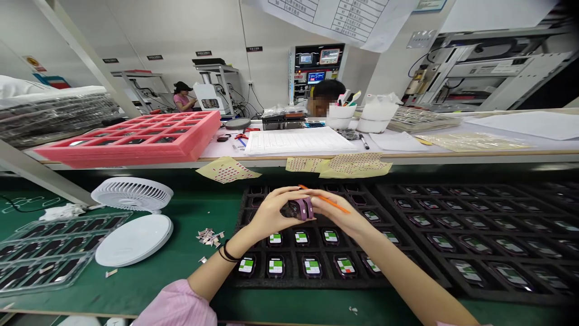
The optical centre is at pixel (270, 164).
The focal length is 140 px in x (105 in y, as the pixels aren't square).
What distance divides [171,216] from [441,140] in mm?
886

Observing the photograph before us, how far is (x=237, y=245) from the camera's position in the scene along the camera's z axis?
0.823 ft

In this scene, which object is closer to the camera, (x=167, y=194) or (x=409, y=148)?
(x=409, y=148)

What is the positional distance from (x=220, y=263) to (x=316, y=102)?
1.117 m

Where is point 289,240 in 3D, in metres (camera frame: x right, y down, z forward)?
(0.047, 0.254, 0.363)

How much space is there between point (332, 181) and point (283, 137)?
305mm

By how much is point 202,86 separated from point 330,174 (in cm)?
244.2

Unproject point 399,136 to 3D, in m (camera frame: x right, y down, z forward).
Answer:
(0.392, -0.112, 0.438)

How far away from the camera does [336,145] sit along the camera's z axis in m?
0.402

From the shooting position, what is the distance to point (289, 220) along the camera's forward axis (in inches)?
10.01

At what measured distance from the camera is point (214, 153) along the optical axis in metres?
0.404

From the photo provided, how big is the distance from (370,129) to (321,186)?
30.3 centimetres

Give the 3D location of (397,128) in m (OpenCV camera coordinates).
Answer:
(0.446, -0.164, 0.507)

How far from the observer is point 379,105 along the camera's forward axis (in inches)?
17.11

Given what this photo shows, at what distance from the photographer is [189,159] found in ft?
1.188

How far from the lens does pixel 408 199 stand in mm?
470

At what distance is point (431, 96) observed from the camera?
1.110 meters

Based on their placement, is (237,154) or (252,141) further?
(252,141)

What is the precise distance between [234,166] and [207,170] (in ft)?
0.286

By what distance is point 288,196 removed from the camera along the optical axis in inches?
9.99
